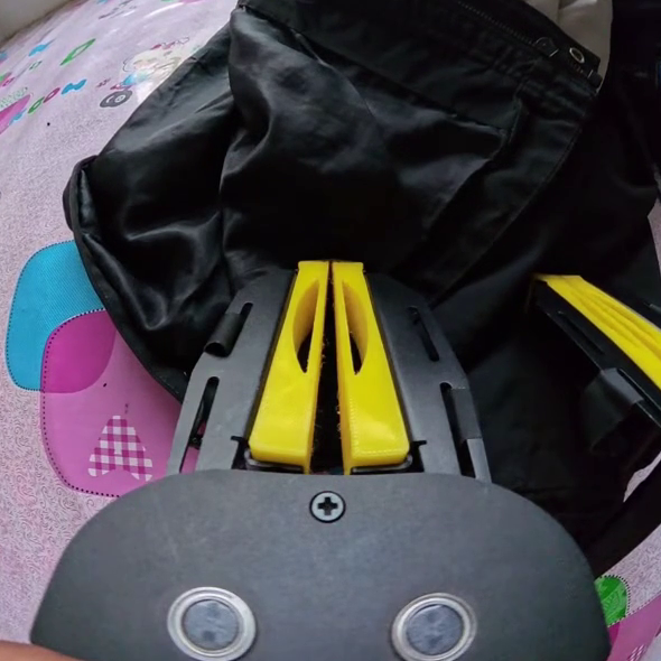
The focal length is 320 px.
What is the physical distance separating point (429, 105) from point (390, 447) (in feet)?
0.599

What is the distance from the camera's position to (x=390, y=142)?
0.494 ft

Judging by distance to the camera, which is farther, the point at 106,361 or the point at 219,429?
the point at 106,361

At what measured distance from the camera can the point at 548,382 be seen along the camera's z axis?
15.2cm

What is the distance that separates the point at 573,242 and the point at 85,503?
34.5 centimetres

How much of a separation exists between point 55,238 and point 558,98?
411 millimetres

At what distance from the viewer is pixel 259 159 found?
153 millimetres

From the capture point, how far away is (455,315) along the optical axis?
0.530 feet

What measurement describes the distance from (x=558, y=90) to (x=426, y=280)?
145 millimetres

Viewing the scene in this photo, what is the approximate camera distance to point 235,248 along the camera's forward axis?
0.579ft

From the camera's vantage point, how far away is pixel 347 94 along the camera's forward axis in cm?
14.3

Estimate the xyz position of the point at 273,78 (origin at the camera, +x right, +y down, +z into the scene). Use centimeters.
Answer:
(-3.4, -15.0, 14.8)

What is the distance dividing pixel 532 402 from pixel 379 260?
0.379ft

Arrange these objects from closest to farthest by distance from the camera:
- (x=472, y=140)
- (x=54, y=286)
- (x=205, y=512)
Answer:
1. (x=205, y=512)
2. (x=472, y=140)
3. (x=54, y=286)

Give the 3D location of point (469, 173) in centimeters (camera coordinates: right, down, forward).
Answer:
(7.7, -8.1, 14.6)

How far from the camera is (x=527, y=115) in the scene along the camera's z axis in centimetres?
13.3

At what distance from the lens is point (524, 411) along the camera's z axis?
0.490 ft

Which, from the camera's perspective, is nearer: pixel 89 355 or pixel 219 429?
pixel 219 429

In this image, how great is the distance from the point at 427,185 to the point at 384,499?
0.494 feet

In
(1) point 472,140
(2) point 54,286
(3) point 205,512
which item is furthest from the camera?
(2) point 54,286

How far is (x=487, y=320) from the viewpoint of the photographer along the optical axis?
158 millimetres

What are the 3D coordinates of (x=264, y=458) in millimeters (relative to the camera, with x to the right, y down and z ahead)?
(-14, 29, 67)

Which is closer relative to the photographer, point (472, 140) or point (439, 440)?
point (439, 440)
